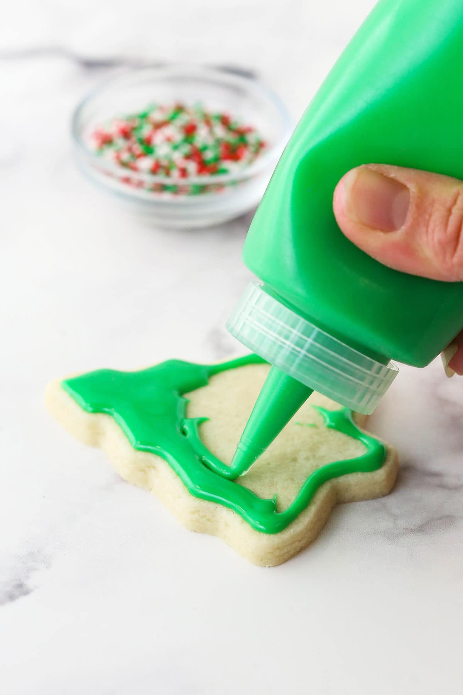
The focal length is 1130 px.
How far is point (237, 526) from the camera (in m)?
0.284
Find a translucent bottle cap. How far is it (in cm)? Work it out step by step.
Pixel: (308, 351)
Opposite edges: (236, 307), (382, 396)
Size in the image = √((382 - 236)² + (396 - 307)²) = 171 px
Real size ≈ 3.9 cm
Distance = focal length × real size / size in the image = 1130 × 3.9 / 171 = 25.8 cm
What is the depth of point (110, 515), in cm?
29.0
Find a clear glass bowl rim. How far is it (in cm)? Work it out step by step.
Pixel: (198, 73)
Opposite edges: (73, 115), (291, 126)
Size in the image = √((291 - 73)² + (126 - 115)²) = 218 px
Real size ≈ 7.5 cm
Distance = focal length × real size / size in the image = 1130 × 7.5 / 218 = 38.9 cm
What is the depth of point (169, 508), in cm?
29.2
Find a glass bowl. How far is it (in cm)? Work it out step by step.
Pixel: (186, 92)
Opposite edges: (74, 138), (284, 144)
Size in the image = √((284 - 74)² + (144 - 138)²) = 210 px
Real size ≈ 7.2 cm
Distance = focal length × real size / size in the image = 1130 × 7.2 / 210 = 38.7 cm
